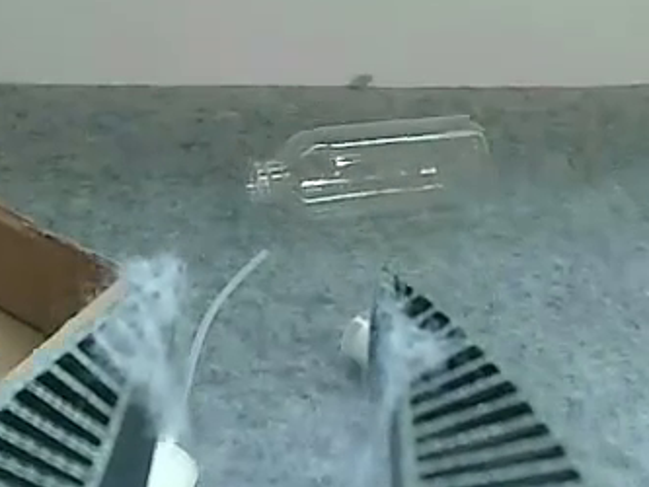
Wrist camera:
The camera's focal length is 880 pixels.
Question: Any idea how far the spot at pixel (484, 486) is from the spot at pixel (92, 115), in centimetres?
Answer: 39.3 centimeters

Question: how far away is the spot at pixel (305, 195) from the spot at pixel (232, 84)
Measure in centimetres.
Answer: 11.1 centimeters

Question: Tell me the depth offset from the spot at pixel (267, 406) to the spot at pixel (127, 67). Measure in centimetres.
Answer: 16.0 centimeters

